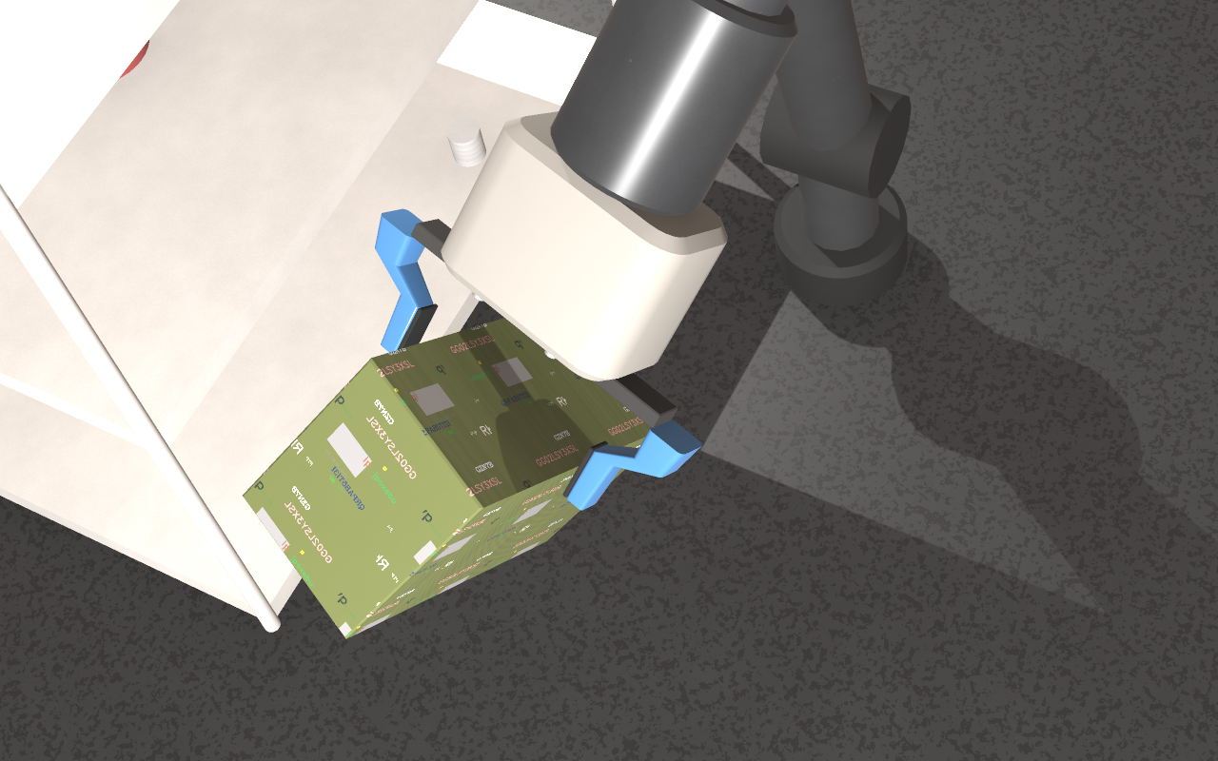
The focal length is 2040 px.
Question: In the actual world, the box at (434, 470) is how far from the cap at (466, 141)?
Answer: about 19.6in

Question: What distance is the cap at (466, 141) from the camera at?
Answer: about 44.9in

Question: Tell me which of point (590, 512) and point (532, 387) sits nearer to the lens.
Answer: point (532, 387)

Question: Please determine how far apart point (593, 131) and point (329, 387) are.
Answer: about 18.2in

